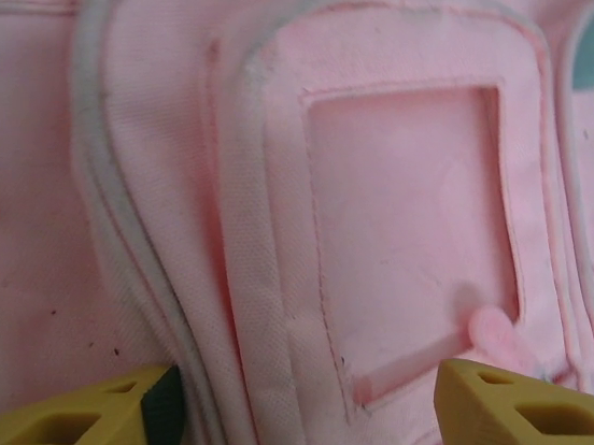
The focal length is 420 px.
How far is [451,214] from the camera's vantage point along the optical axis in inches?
5.16

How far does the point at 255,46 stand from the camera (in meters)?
0.089

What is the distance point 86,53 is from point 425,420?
0.127 metres

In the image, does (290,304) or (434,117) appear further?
(434,117)

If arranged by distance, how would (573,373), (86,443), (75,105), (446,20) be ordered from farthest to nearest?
(573,373) > (446,20) > (75,105) > (86,443)

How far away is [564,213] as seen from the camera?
0.478 ft

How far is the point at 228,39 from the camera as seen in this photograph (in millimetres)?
91

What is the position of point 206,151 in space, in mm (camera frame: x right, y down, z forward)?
(-20, -16, 95)

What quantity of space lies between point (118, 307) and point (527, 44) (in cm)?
14.4

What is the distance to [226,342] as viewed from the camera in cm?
9.2

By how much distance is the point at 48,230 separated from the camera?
0.092m

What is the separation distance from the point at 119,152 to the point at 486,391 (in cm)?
8.3

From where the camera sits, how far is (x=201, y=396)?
0.093 meters

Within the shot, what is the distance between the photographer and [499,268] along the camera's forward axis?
13.9 centimetres

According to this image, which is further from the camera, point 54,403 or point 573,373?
point 573,373

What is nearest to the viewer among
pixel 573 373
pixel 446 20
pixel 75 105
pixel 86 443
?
pixel 86 443

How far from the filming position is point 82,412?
7.2 centimetres

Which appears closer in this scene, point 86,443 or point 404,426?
point 86,443

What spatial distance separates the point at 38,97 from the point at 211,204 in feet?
0.141

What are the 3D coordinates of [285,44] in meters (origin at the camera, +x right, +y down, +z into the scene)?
(-0.002, -0.039, 0.092)

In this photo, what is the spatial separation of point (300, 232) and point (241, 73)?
0.120ft

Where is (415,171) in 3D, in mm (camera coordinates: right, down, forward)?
(35, -15, 125)

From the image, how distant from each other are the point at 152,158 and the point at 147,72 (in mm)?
18
